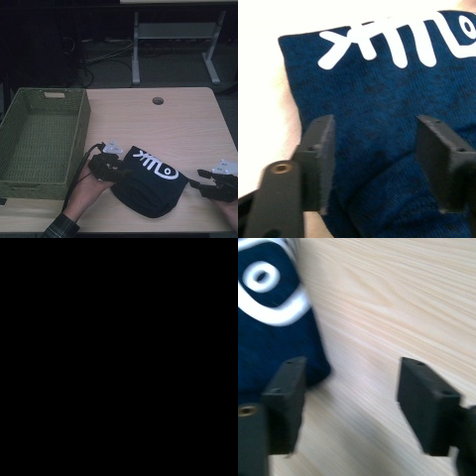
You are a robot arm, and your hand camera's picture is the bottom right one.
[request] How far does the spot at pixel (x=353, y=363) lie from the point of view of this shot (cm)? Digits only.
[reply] 15.4
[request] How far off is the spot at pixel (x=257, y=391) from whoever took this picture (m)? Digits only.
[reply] 0.092
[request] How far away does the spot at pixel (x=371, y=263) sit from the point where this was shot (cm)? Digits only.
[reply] 21.9
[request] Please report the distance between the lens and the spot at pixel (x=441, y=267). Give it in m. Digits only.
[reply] 0.218
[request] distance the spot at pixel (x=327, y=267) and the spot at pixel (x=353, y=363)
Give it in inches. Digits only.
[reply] 4.5
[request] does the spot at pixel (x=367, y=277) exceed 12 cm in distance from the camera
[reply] yes
